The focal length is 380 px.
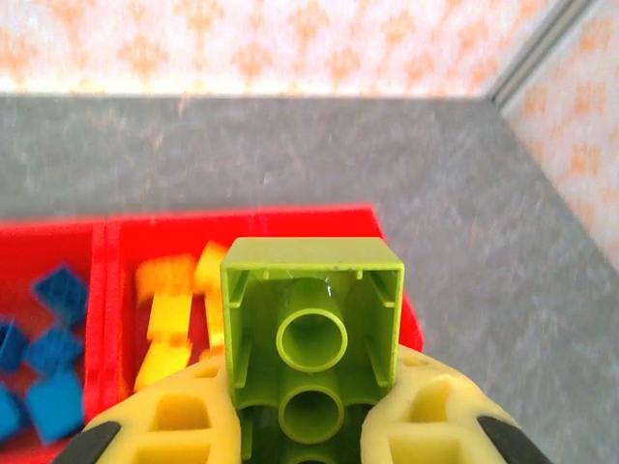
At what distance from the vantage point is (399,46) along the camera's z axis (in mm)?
582

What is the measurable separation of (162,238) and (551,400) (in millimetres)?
434

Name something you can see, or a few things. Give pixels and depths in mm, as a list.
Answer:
- lime green lego (311, 330): 84 mm

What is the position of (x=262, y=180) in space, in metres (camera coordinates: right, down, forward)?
(-0.052, -0.065, 0.467)

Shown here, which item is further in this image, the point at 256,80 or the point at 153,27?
the point at 256,80

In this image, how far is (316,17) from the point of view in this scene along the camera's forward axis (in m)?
0.504

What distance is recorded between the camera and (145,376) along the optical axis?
0.291 metres

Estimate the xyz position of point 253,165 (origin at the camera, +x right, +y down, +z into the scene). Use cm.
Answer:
(-6.4, -8.4, 47.6)

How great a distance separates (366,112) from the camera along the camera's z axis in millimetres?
589

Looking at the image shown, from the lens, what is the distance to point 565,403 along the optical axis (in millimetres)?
408

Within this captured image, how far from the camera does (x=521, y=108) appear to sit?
70.9 cm

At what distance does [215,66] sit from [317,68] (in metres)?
0.152

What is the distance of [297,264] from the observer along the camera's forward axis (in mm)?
70

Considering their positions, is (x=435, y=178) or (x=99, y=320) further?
(x=435, y=178)

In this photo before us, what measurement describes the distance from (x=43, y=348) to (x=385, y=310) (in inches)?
12.65

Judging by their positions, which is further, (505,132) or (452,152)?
(505,132)

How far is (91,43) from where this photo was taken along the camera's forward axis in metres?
0.447

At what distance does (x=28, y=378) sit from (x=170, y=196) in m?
0.211
